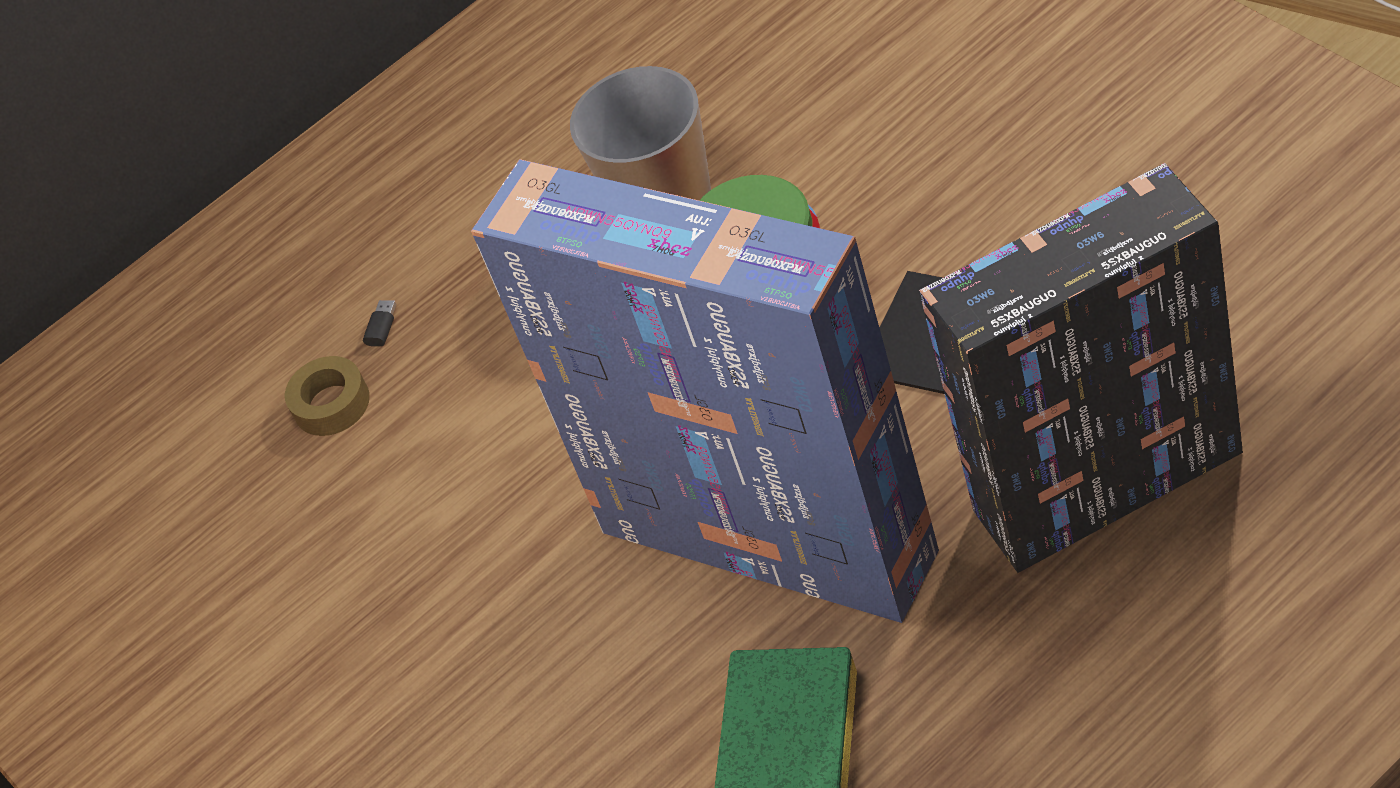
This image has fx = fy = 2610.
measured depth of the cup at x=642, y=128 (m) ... 1.80
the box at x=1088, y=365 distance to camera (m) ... 1.47
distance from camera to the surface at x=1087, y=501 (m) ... 1.56
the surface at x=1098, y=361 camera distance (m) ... 1.47
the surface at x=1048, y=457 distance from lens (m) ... 1.51
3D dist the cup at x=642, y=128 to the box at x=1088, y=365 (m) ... 0.45
